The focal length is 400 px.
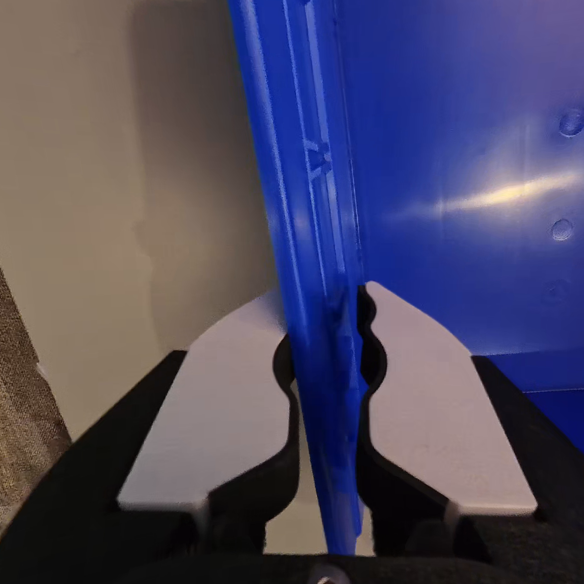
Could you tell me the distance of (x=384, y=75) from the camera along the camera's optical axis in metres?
0.166

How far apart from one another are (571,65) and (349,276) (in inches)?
4.81

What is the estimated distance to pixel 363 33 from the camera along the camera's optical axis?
16.3 cm

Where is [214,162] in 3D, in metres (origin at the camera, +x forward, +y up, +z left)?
(0.193, 0.059, 0.034)

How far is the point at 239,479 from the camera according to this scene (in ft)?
0.216

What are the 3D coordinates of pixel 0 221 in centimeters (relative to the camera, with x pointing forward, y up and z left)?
(22.3, 3.5, 14.7)

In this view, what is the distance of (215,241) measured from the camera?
205mm

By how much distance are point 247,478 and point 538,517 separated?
0.154 feet

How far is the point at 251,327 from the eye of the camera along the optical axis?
10.5cm

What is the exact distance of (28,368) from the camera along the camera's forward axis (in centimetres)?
120.7

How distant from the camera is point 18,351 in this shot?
1.194 meters

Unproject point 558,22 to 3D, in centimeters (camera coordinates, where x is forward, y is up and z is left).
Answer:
(14.9, 10.4, -10.4)

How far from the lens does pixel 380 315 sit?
107 mm

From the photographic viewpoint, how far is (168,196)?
0.663 feet

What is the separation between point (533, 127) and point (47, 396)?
4.570ft
